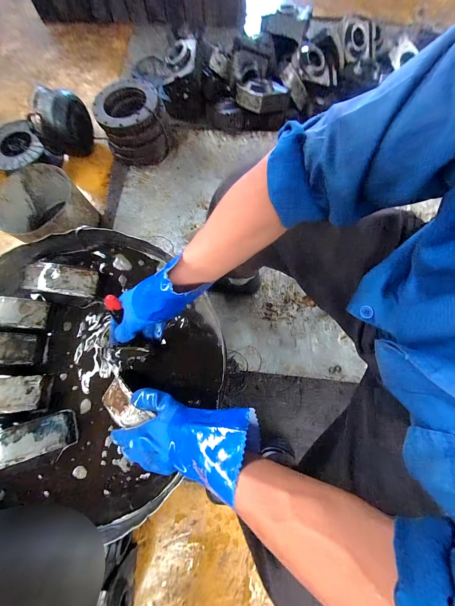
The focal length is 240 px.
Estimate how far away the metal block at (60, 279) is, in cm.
49.9
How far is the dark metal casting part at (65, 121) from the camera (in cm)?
101.1
